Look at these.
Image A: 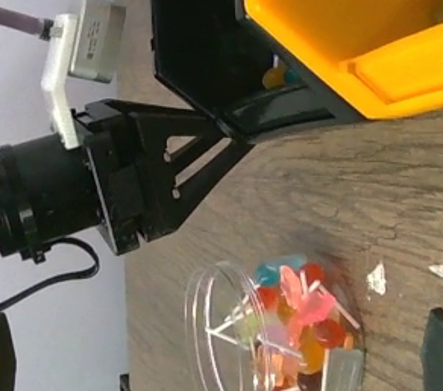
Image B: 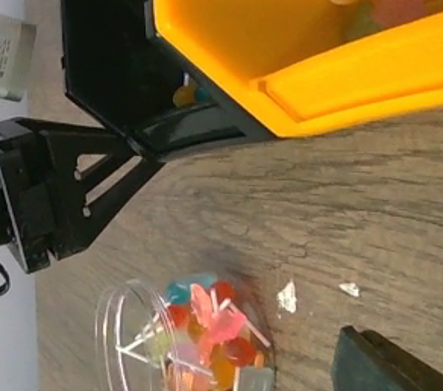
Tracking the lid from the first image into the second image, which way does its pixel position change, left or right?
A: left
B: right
A
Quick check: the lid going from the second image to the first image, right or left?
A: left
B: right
B
